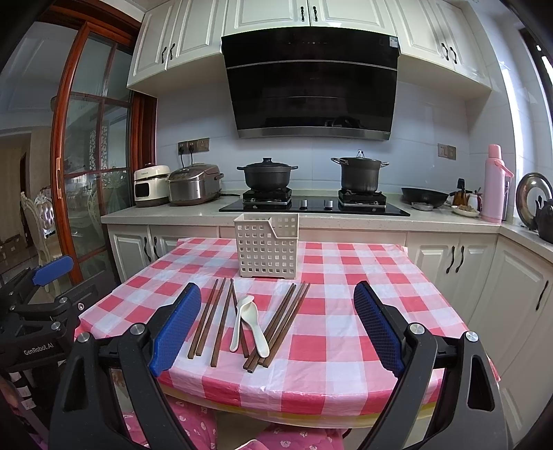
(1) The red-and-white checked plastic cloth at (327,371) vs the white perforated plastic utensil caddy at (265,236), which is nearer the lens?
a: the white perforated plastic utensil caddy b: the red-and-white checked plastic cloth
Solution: b
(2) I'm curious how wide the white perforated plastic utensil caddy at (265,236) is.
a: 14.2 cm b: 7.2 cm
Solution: a
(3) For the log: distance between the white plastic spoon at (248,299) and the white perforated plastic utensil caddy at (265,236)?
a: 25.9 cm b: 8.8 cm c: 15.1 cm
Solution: c
